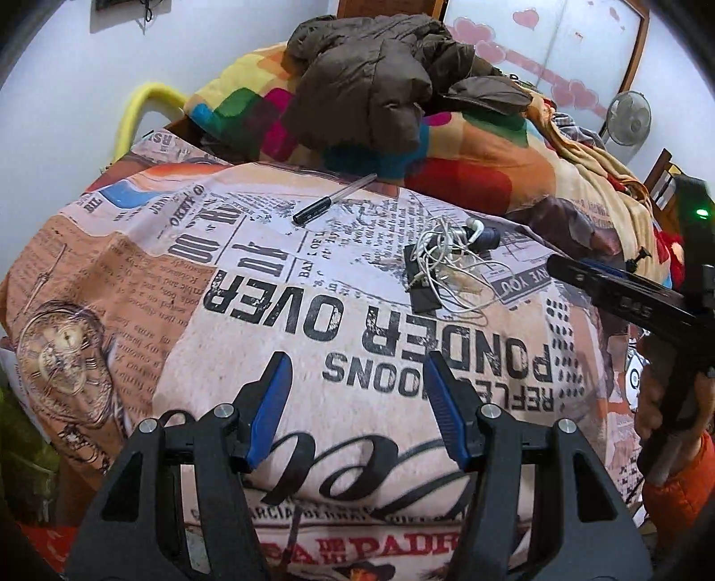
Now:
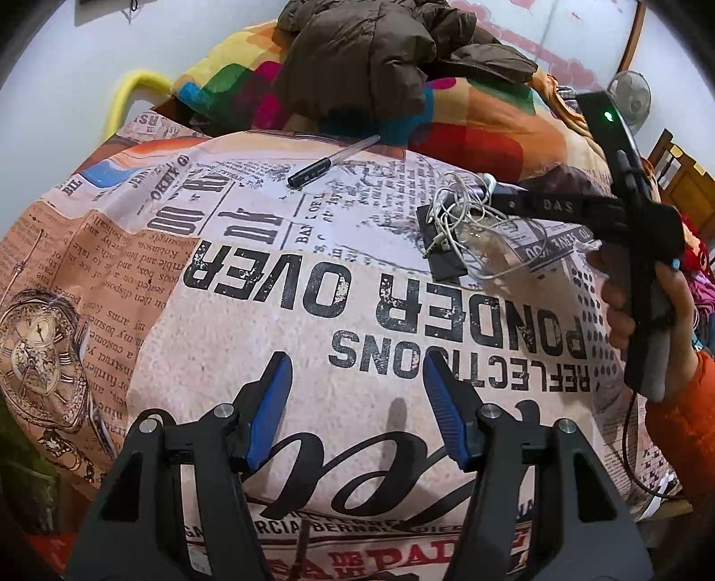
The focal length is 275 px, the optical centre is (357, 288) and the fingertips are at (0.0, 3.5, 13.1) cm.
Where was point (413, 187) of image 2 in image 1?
[402, 226]
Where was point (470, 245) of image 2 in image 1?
[448, 281]
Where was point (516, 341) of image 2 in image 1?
[482, 365]
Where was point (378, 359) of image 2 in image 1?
[362, 376]
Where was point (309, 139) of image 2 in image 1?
[313, 175]
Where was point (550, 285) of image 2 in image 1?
[522, 315]
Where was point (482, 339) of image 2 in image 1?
[451, 363]
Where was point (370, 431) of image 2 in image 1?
[352, 432]
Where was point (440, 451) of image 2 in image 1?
[410, 451]
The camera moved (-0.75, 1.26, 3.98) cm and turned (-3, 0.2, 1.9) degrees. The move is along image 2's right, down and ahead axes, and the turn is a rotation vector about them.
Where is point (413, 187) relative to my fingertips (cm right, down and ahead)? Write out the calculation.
Same point in image 1: (402, 226)
Lens distortion: too large to triangulate
Depth by eye ≈ 24.6 cm
Right of the camera ≈ 5.3 cm
Down from the camera ≈ -9.6 cm
From the fingertips = (right, down, depth) - fingertips = (5.3, -9.6, 24.6) - (0.0, 3.5, 13.1) = (5.3, -13.1, 11.5) cm
Between the fingers? no
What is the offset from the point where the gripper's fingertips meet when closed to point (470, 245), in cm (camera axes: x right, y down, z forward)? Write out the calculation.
Same point in image 1: (448, 281)
Lens distortion: too large to triangulate
Depth by eye ≈ 21.4 cm
Right of the camera ≈ 9.4 cm
Down from the camera ≈ -3.6 cm
From the fingertips = (right, down, depth) - fingertips = (9.4, -3.6, 21.4) - (0.0, 3.5, 13.1) = (9.4, -7.1, 8.3) cm
Between the fingers? no
